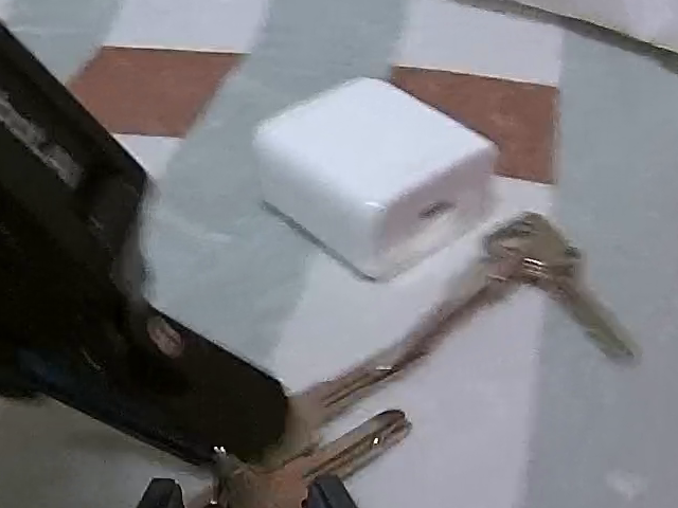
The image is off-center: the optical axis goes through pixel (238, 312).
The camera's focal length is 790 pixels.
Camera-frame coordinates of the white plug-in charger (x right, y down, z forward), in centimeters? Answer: 3.6, -4.2, 21.3
